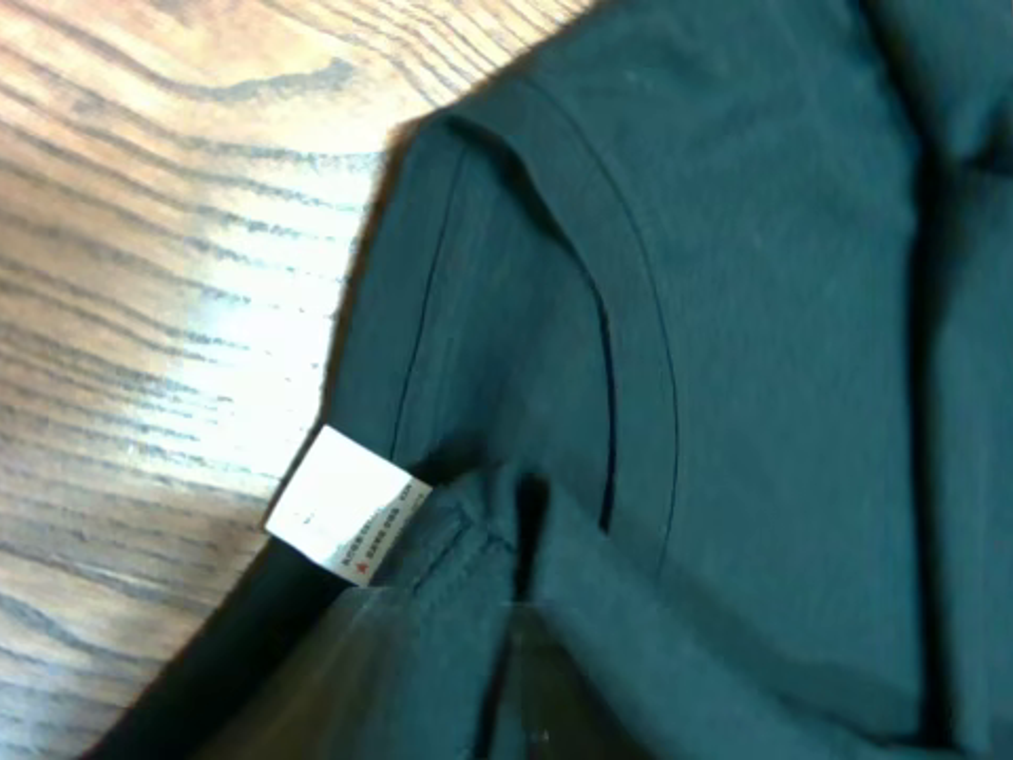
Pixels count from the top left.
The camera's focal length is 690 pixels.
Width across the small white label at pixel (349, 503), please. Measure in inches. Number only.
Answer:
1.0
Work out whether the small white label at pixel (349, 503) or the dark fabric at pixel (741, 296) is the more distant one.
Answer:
dark fabric
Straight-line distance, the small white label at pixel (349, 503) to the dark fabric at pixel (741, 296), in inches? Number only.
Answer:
4.9
